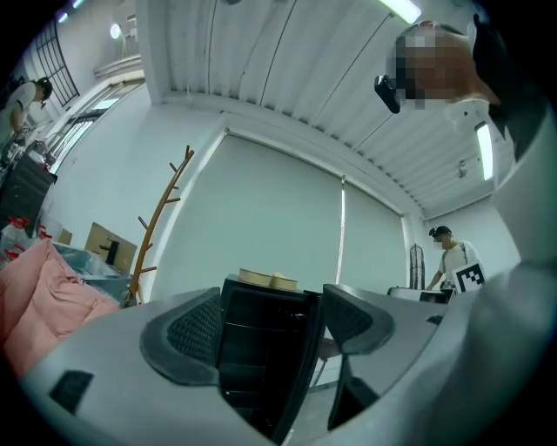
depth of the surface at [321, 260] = 129 cm
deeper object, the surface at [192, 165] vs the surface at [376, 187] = The surface at [376, 187]
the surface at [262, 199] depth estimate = 129 cm
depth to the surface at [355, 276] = 138 cm
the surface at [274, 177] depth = 142 cm
